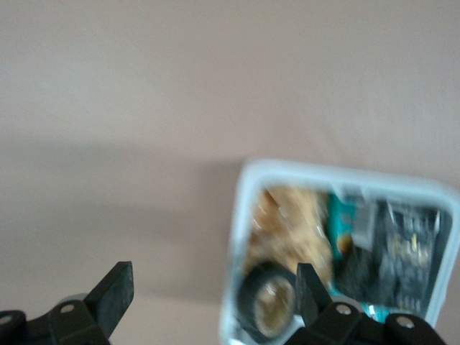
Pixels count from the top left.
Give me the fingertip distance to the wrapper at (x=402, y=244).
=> approx 0.120 metres
